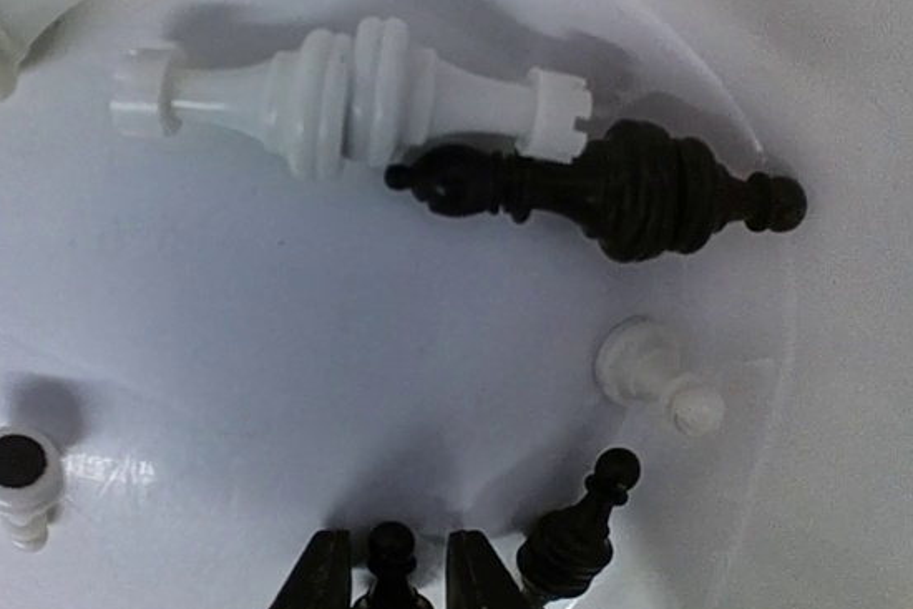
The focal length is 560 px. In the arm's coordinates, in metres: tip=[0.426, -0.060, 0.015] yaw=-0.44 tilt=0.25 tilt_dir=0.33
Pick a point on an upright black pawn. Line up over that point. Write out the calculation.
Upright black pawn: pixel (392, 594)
Where the gripper would land: (400, 559)
Offset right in the image ≈ -0.003 m
Offset up in the image ≈ -0.004 m
Image right, in the arm's axes = (cos(yaw), sin(yaw)) = (cos(-0.44), sin(-0.44)) = (0.905, -0.426)
Image up, in the arm's axes = (-sin(yaw), cos(yaw)) = (0.426, 0.905)
Move = offset right · image right + offset up · image up = -0.003 · (0.905, -0.426) + (-0.004) · (0.426, 0.905) = (-0.004, -0.002) m
New position = tip + move = (0.426, -0.060) + (-0.004, -0.002) = (0.422, -0.062) m
Distance to move = √((-0.004)² + (-0.002)²) = 0.004 m
Lined up before moving (within 0.02 m)? 0.004 < 0.02, so yes
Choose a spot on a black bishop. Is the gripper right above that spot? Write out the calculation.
Black bishop: pixel (463, 181)
Where the gripper would land: (400, 559)
Offset right in the image ≈ 0.007 m
Offset up in the image ≈ 0.067 m
Image right, in the arm's axes = (cos(yaw), sin(yaw)) = (cos(-0.44), sin(-0.44)) = (0.905, -0.426)
Image up, in the arm's axes = (-sin(yaw), cos(yaw)) = (0.426, 0.905)
Move = offset right · image right + offset up · image up = 0.007 · (0.905, -0.426) + 0.067 · (0.426, 0.905) = (0.035, 0.058) m
New position = tip + move = (0.426, -0.060) + (0.035, 0.058) = (0.461, -0.002) m
Distance to move = √(0.035² + 0.058²) = 0.068 m
Lined up (within 0.02 m)? 0.068 ≥ 0.02, so no
